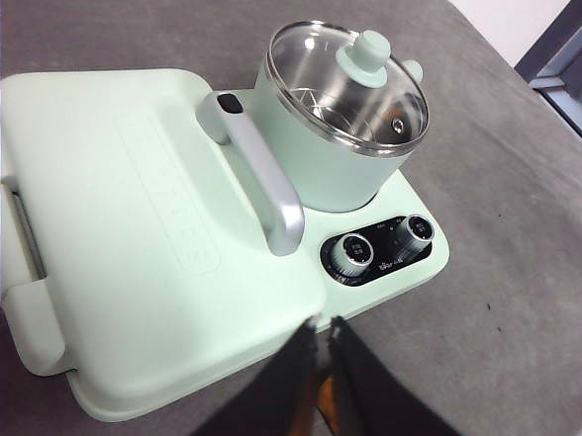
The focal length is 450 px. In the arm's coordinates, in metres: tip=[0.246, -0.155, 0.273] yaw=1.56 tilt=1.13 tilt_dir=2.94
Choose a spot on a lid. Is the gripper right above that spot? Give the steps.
Lid: at (339, 79)
Where the gripper would land: below the picture
Error right in the picture: about 0.047 m
Error up in the picture: about 0.292 m
Picture right, in the arm's axes = (cos(yaw), sin(yaw)) = (cos(1.56), sin(1.56)) = (0.011, 1.000)
Picture up, in the arm's axes = (-sin(yaw), cos(yaw)) = (-1.000, 0.011)
Move = error right * picture right + error up * picture up = 0.047 * (0.011, 1.000) + 0.292 * (-1.000, 0.011) = (-0.291, 0.050) m
Goal = tip + move = (0.246, -0.155) + (-0.291, 0.050) = (-0.045, -0.105) m
Distance to move = sqrt((-0.291)^2 + 0.050^2) = 0.295 m
Lined up (within 0.02 m)? 0.295 >= 0.02, so no
